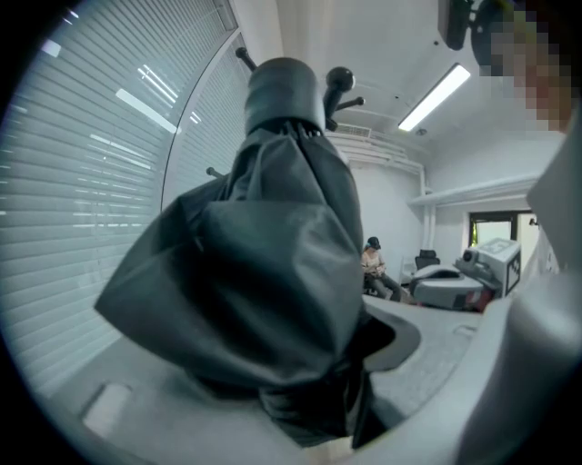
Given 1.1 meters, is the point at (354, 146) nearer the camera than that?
No

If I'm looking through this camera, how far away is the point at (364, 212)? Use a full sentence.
The range from the camera to the point at (364, 212) is 2.7 meters.

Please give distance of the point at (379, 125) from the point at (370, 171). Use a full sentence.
Between the point at (379, 125) and the point at (370, 171), the distance is 1.0 meters.

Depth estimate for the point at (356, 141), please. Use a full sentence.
The camera is separated from the point at (356, 141) by 2.3 meters.

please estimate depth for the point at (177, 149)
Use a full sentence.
In this image, the depth of the point at (177, 149) is roughly 0.4 meters.

